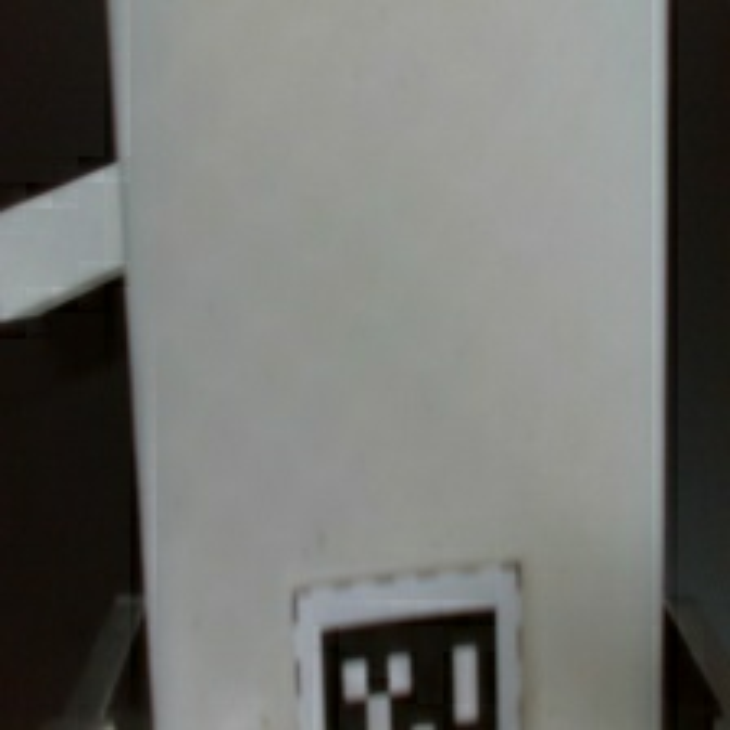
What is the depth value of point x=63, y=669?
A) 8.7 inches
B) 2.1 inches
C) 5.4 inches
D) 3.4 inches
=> A
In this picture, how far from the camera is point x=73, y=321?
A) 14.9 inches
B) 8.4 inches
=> B
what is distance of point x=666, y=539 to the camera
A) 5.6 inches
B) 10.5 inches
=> B
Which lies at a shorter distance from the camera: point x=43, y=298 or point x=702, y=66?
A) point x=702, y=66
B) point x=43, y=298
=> B
